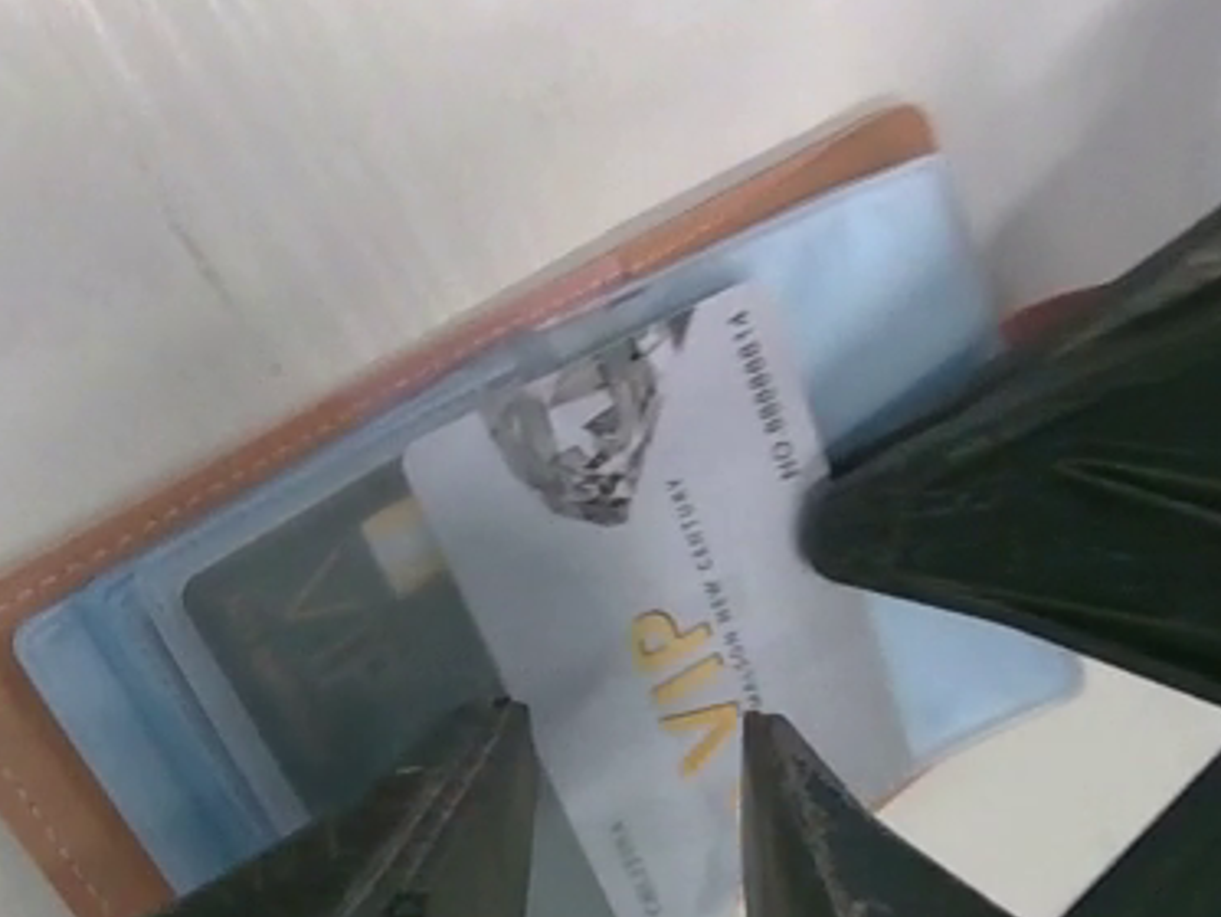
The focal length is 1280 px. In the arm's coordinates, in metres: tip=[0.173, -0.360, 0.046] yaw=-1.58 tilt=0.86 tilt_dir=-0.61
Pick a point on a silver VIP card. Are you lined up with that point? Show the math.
Silver VIP card: at (659, 574)
Going straight down, the gripper lands at: (533, 653)
Offset right in the image ≈ 0.020 m
Offset up in the image ≈ 0.008 m
Image right, in the arm's axes = (cos(yaw), sin(yaw)) = (cos(-1.58), sin(-1.58)) = (-0.009, -1.000)
Image up, in the arm's axes = (-sin(yaw), cos(yaw)) = (1.000, -0.009)
Move = offset right × image right + offset up × image up = 0.020 × (-0.009, -1.000) + 0.008 × (1.000, -0.009) = (0.008, -0.020) m
New position = tip + move = (0.173, -0.360) + (0.008, -0.020) = (0.181, -0.380) m
Length of the move = √(0.008² + (-0.020)²) = 0.022 m
Lined up (within 0.02 m)? 0.022 ≥ 0.02, so no
